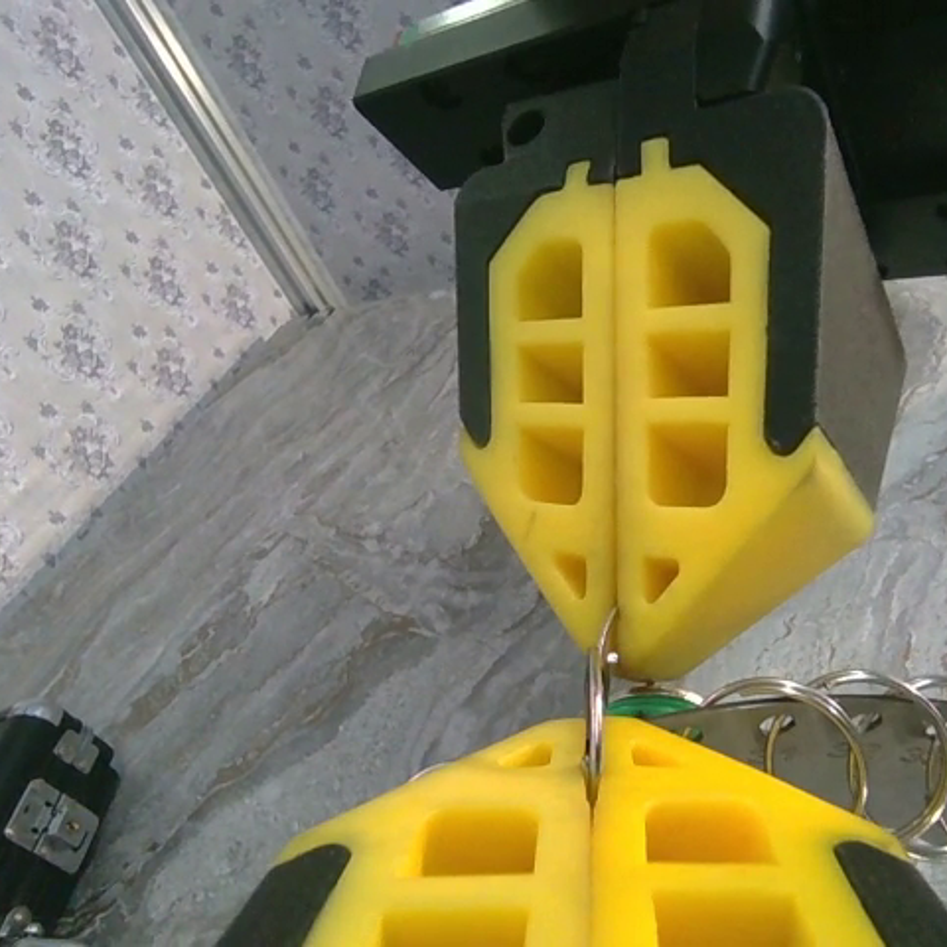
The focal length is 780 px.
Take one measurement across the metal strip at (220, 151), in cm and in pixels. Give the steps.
True span ≈ 5.0 cm
Edges: (202, 164), (243, 137)
Apparent span = √((243 − 202)² + (164 − 137)²) = 49 px
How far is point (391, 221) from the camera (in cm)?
80.4
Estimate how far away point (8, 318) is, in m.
0.602
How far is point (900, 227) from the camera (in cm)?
12.6
